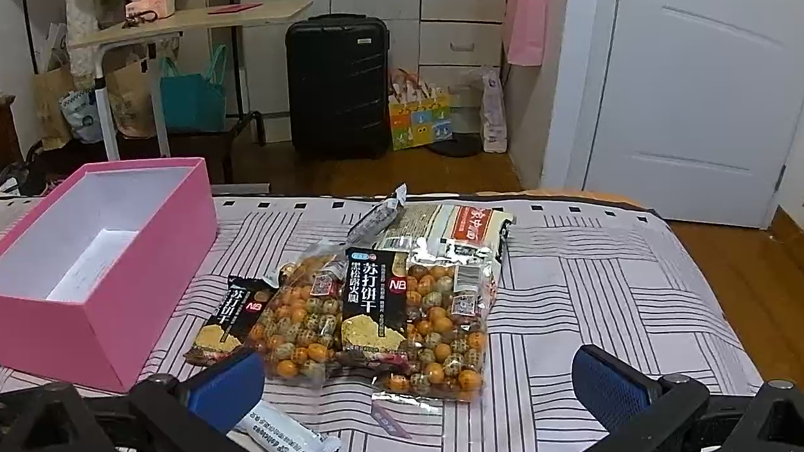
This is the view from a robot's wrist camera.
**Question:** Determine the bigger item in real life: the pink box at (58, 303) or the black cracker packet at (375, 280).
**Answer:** the pink box

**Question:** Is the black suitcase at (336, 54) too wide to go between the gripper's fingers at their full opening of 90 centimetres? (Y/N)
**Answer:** N

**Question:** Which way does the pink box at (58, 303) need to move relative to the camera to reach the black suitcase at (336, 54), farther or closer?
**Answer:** farther

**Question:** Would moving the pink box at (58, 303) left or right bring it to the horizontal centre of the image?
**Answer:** right

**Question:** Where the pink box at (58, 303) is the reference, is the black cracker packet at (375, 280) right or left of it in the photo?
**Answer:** right

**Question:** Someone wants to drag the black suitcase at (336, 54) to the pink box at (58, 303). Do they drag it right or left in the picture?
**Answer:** left

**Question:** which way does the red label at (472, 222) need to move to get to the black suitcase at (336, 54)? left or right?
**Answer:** left

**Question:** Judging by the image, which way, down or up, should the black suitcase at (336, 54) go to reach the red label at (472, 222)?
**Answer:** down

